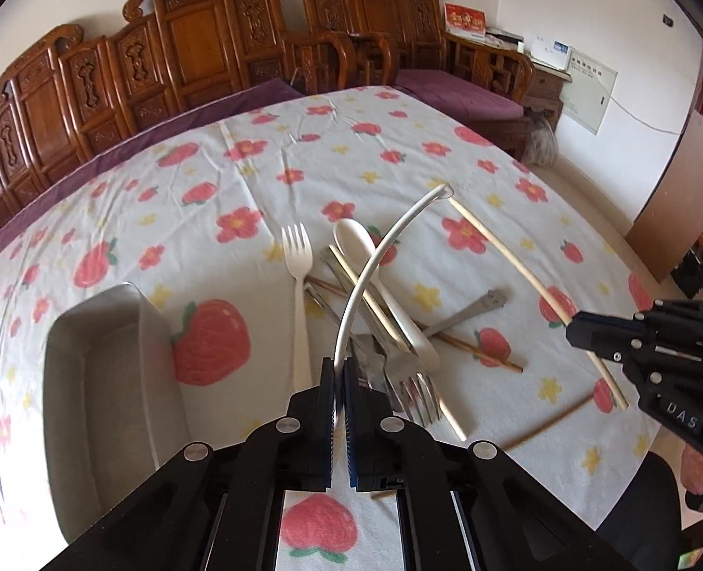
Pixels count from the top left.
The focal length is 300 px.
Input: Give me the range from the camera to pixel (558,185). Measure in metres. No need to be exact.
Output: Around 1.27 metres.
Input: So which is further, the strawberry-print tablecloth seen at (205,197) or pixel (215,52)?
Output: Pixel (215,52) is the more distant one.
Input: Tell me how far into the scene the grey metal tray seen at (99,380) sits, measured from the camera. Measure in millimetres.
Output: That's 188 millimetres.
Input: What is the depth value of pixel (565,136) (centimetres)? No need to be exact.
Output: Close to 122 centimetres.
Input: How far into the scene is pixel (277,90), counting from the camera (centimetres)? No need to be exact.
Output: Somewhere near 87 centimetres.
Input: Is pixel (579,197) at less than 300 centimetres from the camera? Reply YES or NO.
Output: YES
